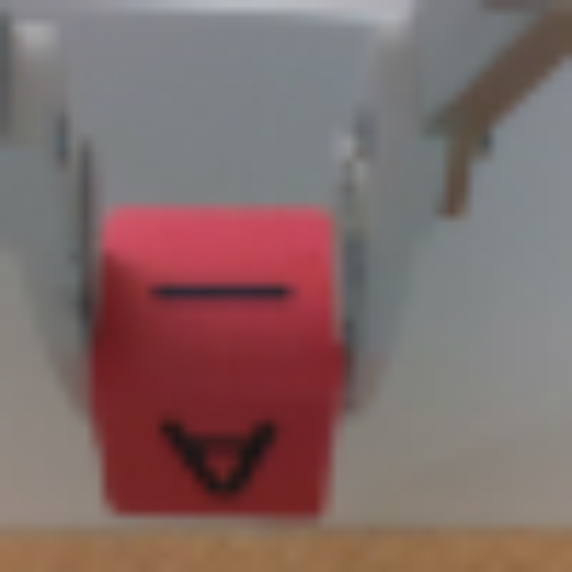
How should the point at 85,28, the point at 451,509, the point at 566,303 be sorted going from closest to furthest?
the point at 85,28 < the point at 566,303 < the point at 451,509

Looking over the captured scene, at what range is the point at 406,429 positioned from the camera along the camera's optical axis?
49.3 cm

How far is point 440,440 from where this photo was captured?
0.498 metres

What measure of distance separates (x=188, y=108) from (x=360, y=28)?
6.2 centimetres

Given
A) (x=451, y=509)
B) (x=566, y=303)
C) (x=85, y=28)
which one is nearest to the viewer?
(x=85, y=28)

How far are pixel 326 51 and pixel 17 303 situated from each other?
146 millimetres

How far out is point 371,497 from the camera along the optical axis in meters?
0.513

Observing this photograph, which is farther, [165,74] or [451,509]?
[451,509]

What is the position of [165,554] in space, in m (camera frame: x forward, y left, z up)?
(0.504, 0.051, -0.114)

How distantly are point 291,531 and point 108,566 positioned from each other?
8.1 cm

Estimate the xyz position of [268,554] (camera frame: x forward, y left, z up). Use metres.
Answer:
(0.510, 0.007, -0.115)

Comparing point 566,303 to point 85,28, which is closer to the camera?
point 85,28

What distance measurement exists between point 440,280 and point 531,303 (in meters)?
0.038

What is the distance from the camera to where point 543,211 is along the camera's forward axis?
1.435 feet

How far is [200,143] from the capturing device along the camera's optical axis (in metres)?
0.408

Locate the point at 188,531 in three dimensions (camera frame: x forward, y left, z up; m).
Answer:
(0.515, 0.042, -0.107)

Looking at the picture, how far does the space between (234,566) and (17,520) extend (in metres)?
0.093

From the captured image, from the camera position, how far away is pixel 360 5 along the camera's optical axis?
39.4cm

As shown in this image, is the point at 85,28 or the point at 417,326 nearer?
the point at 85,28

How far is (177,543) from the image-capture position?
509 millimetres

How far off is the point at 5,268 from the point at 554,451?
0.784 ft

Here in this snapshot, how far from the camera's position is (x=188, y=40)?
38.9cm

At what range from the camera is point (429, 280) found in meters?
0.452
